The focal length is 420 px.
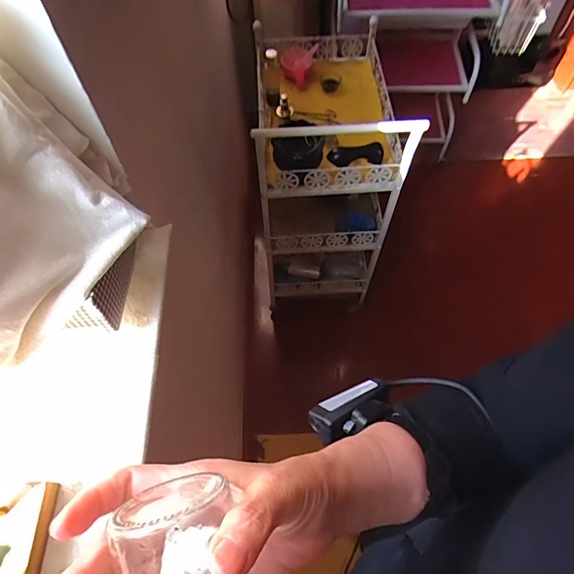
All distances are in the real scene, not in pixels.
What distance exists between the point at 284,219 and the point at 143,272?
70.7cm

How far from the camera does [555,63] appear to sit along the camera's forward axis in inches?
80.05

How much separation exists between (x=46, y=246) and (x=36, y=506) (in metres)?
0.225

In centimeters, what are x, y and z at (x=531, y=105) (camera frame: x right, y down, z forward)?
(106.8, -79.5, 184.0)

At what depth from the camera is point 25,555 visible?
1.136ft

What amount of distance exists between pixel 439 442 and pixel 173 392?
126.1cm

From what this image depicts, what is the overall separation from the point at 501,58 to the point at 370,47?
2.821 feet

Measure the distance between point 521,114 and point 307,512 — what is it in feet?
6.959

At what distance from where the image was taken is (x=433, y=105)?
5.019 feet

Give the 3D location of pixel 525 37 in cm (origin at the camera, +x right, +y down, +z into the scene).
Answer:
(92.1, -96.3, 162.9)

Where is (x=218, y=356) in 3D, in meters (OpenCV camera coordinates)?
(-0.243, 0.247, 1.490)

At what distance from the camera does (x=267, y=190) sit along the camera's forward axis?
94.1 centimetres

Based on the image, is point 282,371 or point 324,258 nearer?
point 324,258

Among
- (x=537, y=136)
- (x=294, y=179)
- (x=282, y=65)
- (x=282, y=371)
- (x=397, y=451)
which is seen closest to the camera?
(x=397, y=451)

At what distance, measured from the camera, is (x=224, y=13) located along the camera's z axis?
4.032ft

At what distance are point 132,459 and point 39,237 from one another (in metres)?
0.229

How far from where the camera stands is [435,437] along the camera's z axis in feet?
1.009

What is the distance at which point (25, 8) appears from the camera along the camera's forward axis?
0.304 metres

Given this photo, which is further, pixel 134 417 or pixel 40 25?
pixel 134 417

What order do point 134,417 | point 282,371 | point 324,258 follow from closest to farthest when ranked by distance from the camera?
point 134,417 → point 324,258 → point 282,371

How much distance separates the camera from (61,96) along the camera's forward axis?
0.367 metres

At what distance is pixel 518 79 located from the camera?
1.838 metres

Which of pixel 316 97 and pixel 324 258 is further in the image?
pixel 324 258
